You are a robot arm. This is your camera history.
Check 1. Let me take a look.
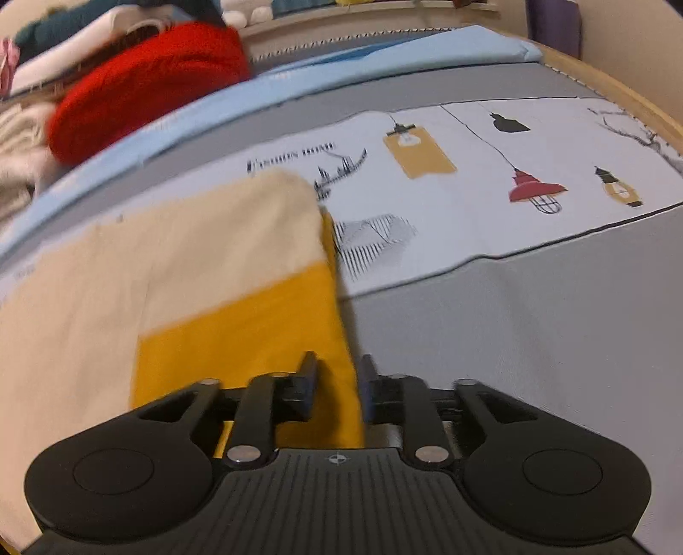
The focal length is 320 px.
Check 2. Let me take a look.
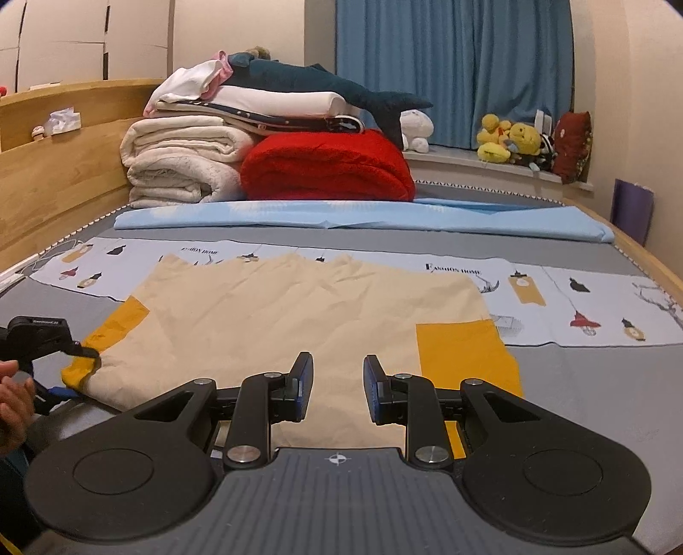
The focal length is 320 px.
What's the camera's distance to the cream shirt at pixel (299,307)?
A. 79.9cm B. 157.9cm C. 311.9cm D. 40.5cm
D.
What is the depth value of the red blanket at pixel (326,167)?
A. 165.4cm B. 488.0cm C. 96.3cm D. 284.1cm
C.
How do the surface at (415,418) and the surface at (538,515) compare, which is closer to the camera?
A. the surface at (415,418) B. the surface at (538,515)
B.
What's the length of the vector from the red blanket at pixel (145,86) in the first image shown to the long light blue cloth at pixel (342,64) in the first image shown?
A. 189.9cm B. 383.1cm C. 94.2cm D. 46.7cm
D.
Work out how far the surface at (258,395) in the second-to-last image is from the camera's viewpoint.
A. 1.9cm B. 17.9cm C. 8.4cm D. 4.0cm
C.
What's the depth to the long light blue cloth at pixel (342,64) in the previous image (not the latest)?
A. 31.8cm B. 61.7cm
B.
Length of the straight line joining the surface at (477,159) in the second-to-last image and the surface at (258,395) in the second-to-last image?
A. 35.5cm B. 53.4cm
A.
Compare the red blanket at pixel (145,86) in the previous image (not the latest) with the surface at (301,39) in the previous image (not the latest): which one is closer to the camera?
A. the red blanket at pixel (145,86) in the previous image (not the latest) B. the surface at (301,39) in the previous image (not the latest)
A.
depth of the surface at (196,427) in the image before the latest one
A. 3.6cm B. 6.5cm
B.
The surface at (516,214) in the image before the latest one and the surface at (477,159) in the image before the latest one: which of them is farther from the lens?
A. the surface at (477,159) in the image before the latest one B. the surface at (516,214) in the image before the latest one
A.
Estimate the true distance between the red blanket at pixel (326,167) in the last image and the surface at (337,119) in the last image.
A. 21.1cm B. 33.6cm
A.
